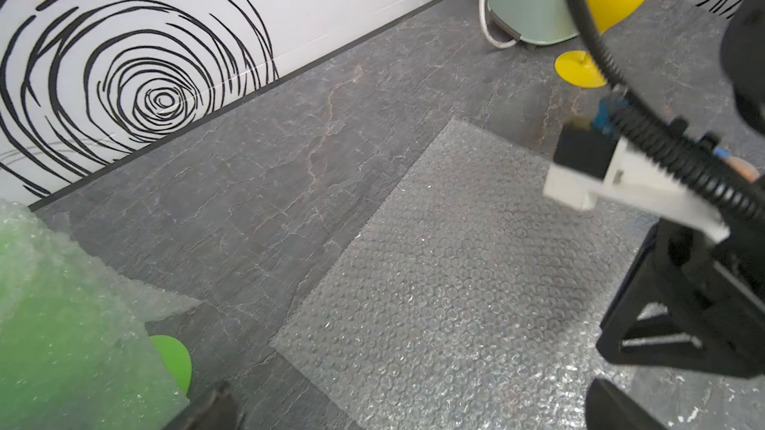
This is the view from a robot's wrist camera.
What left-right shift would put the TCP in line with the bubble wrap sheet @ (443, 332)? Measure in mm. Return JSON. Use signs: + is right. Answer: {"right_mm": 29}
What's the remaining forward stroke to the bubble wrap sheet? Measure in mm. Return JSON. Answer: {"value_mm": 161}
